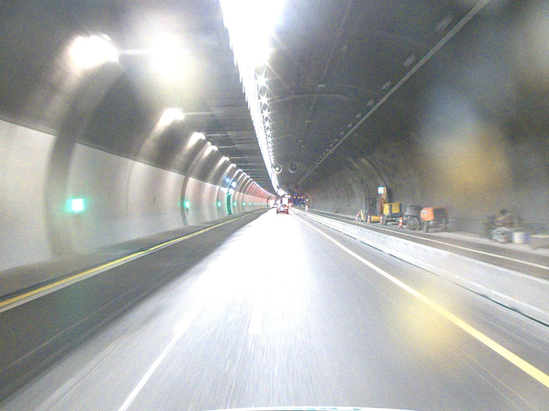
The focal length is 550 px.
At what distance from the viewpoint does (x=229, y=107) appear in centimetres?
2201

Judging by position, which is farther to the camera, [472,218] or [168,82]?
[472,218]

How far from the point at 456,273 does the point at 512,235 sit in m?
12.8

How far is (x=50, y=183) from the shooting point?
14450mm

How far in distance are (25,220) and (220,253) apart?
574 cm

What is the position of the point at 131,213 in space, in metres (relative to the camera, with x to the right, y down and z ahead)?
(-5.73, 0.30, 22.45)

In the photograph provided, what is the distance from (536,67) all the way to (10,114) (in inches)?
629

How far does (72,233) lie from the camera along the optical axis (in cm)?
1581

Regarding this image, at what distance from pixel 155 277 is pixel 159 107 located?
10.7 meters

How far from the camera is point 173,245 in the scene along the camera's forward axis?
19.6 meters

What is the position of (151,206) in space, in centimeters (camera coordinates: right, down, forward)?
(-574, 2, 2601)

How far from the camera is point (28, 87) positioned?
1176 cm

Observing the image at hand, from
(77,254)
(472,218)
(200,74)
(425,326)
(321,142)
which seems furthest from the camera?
(321,142)

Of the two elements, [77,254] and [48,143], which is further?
[77,254]

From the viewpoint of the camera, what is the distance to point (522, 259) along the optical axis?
15.6 meters

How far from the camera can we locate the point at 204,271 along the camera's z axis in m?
12.5

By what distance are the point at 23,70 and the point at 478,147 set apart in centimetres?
2264

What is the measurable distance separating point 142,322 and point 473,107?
2157 cm

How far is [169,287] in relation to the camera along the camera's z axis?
10.0 metres

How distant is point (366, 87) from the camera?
3124 centimetres

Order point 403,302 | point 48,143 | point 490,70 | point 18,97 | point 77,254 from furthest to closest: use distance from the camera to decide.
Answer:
point 490,70 > point 77,254 > point 48,143 > point 18,97 > point 403,302

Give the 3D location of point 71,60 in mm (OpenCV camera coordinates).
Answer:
(-4579, -3118, 12602)

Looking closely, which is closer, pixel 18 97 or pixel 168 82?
pixel 18 97
